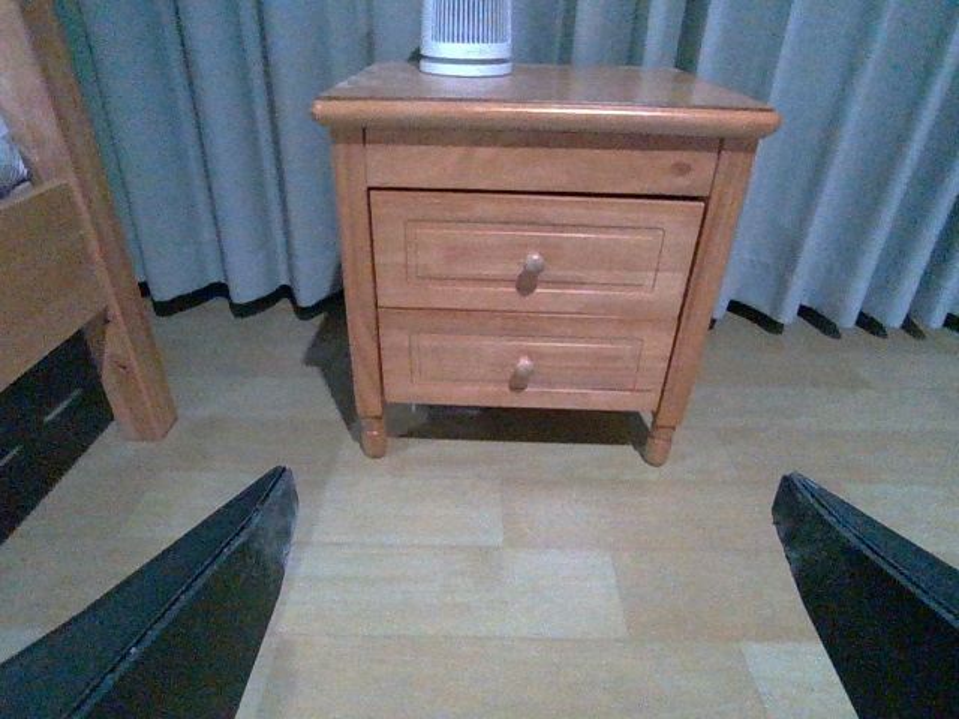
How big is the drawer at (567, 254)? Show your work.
Actual size ≈ 36.0 cm
Opposite edges: (374, 247), (690, 260)
Size in pixels = √((690 − 374)² + (260 − 247)²) = 316 px
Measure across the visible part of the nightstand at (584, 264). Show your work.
Actual size ≈ 43.2 cm
Opposite edges: (342, 257), (722, 269)
Size in pixels = √((722 − 342)² + (269 − 257)²) = 380 px
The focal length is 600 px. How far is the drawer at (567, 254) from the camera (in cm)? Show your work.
Depth = focal length × actual size / size in pixels = 600 × 36.0 / 316 = 68.4 cm
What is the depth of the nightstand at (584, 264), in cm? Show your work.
Depth = focal length × actual size / size in pixels = 600 × 43.2 / 380 = 68.2 cm
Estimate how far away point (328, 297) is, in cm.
131.0
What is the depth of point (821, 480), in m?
0.844
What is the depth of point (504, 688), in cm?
58.9
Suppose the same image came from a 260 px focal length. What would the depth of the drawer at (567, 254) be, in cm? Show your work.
Depth = focal length × actual size / size in pixels = 260 × 36.0 / 316 = 29.6 cm
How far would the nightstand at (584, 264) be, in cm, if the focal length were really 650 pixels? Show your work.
Depth = focal length × actual size / size in pixels = 650 × 43.2 / 380 = 73.9 cm
